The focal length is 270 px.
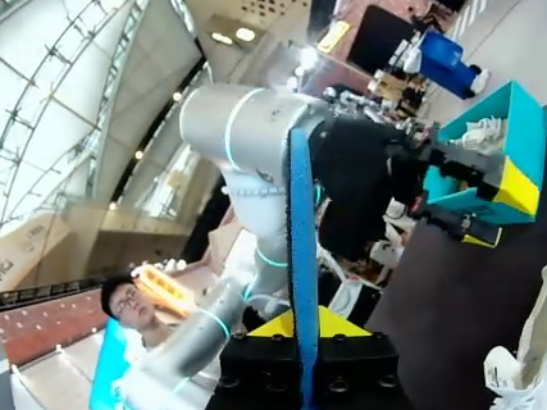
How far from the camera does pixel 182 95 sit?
583.6cm

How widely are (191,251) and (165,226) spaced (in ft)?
3.736

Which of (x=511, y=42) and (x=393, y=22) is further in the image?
(x=393, y=22)

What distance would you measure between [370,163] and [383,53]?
6902mm

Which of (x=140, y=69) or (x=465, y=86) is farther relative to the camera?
(x=140, y=69)

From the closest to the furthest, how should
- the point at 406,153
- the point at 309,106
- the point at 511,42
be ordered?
the point at 406,153 < the point at 309,106 < the point at 511,42

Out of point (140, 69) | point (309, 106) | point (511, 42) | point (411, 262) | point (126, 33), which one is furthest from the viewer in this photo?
point (140, 69)

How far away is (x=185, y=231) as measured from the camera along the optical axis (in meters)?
7.573

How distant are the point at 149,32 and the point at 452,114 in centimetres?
546.4

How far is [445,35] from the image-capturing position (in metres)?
4.510

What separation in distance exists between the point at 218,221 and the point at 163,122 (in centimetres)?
316.6

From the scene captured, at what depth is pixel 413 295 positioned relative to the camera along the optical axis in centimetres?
69.8

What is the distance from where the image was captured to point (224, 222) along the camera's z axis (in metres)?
7.535

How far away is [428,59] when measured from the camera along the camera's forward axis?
235.1 centimetres

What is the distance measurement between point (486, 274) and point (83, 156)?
553.6 centimetres

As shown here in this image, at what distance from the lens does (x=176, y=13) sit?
442.3 cm

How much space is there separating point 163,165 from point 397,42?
21.465 feet

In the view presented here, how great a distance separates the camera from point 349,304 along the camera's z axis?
4.757 feet

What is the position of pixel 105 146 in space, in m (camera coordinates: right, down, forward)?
(-3.366, -1.139, 4.526)

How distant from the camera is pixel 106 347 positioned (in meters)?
1.207

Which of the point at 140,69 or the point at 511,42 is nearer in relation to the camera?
the point at 511,42

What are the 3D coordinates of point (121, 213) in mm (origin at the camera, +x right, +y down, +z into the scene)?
(-3571, 177, 5576)

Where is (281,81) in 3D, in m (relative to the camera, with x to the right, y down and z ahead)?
(0.126, -3.190, 6.472)
